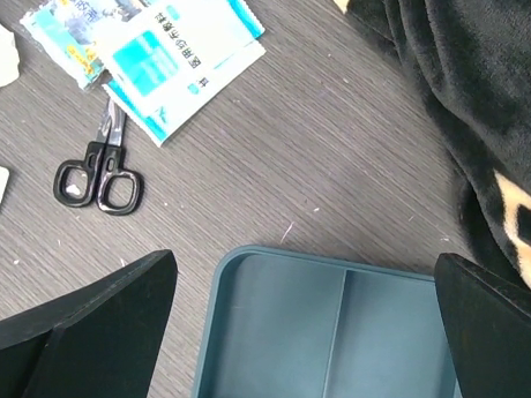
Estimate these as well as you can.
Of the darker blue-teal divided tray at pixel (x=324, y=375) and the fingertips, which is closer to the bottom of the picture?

The darker blue-teal divided tray at pixel (x=324, y=375).

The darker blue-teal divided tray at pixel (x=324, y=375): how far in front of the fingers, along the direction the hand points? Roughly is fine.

Around 2 cm.

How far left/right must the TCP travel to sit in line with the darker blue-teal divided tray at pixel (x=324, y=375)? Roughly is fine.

Right by 1 cm.

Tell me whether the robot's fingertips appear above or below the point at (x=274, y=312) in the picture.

Above.

